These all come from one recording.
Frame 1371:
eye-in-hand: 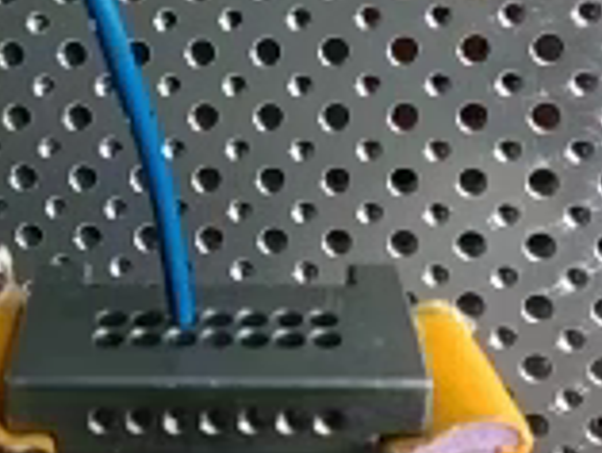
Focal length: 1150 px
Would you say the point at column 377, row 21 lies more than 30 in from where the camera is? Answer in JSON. {"value": false}
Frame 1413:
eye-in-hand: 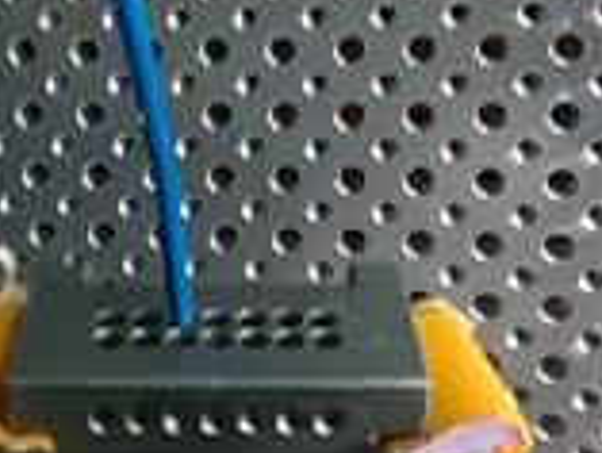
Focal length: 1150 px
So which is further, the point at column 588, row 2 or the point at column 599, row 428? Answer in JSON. {"value": "point at column 599, row 428"}
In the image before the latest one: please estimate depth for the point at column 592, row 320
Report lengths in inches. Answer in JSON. {"value_in": 14.3}
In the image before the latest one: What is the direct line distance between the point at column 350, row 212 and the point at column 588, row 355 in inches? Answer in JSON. {"value_in": 3.3}
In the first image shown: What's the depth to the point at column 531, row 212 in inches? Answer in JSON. {"value_in": 13.9}
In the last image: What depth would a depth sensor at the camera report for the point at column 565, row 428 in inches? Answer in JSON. {"value_in": 14.8}
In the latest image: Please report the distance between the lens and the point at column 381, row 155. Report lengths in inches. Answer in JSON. {"value_in": 13.8}
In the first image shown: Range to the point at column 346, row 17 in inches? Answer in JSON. {"value_in": 13.2}
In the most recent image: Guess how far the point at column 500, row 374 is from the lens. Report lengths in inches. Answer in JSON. {"value_in": 14.6}
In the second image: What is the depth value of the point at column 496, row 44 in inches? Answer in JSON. {"value_in": 13.2}
